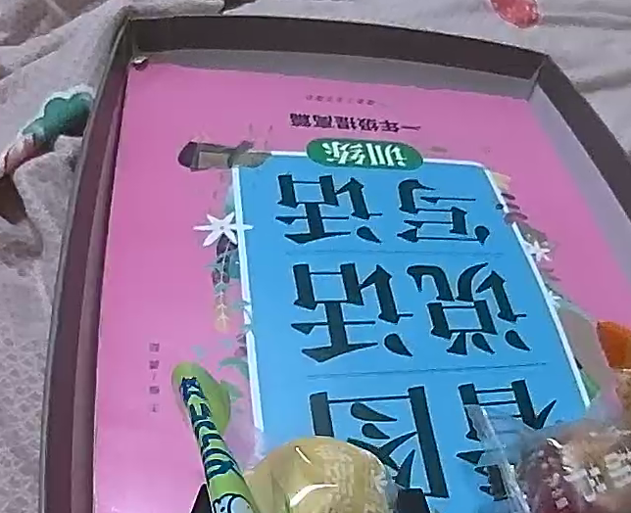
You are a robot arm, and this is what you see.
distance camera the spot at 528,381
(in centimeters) 19.3 cm
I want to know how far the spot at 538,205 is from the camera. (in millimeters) 259 mm
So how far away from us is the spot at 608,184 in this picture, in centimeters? 26.3 cm
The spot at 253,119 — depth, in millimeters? 264 mm
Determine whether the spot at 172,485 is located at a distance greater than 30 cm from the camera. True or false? false
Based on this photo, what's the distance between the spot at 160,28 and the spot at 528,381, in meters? 0.225 m
